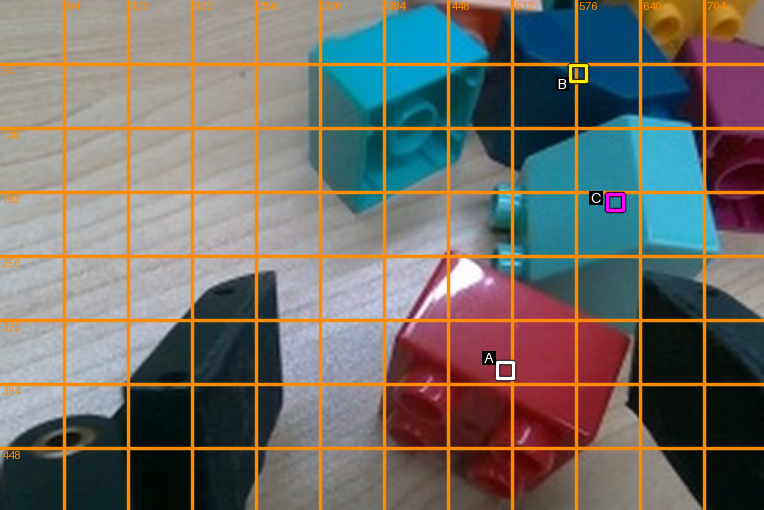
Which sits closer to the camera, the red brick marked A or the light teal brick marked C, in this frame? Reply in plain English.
The red brick is closer to the camera.
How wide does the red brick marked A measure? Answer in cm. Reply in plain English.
Maybe 3.1 centimetres.
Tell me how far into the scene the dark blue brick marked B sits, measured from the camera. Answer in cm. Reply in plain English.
Depth: 12.7 centimetres.
